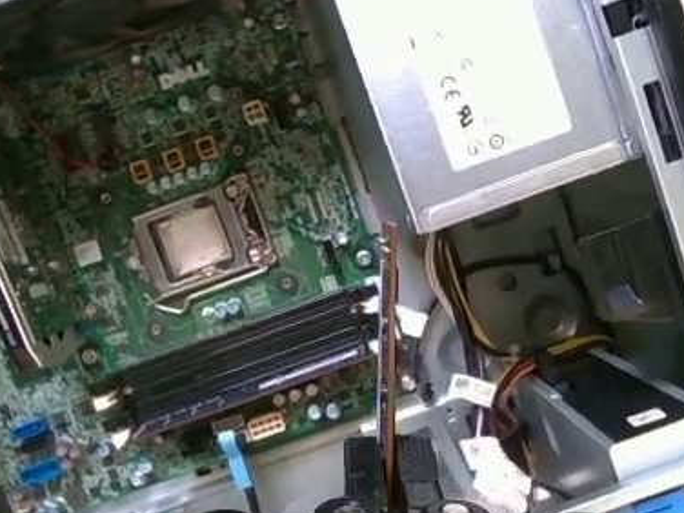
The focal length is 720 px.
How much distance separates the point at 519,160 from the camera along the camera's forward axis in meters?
0.243

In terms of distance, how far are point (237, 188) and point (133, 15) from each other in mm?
109

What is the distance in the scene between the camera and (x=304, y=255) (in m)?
0.387

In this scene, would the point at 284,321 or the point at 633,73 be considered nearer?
the point at 633,73

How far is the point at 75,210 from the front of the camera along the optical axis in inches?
15.00

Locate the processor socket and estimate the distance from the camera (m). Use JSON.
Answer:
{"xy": [193, 241], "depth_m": 0.379}

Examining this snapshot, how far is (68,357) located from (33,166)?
106mm

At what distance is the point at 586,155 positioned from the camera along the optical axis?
245 mm

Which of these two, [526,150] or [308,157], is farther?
[308,157]

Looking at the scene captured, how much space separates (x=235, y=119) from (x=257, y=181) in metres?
0.034

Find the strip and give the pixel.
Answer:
(388, 352)

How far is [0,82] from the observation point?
14.67 inches

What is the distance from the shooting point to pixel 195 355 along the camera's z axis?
0.382 meters

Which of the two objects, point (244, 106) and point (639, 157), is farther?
point (244, 106)

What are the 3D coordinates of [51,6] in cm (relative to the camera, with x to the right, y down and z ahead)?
(-10.5, -9.1, 25.9)

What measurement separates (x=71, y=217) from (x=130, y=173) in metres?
0.039

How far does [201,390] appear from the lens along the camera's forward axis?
1.255 ft

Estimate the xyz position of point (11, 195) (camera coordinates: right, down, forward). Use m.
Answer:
(-0.159, -0.029, 0.343)

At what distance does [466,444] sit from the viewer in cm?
29.7
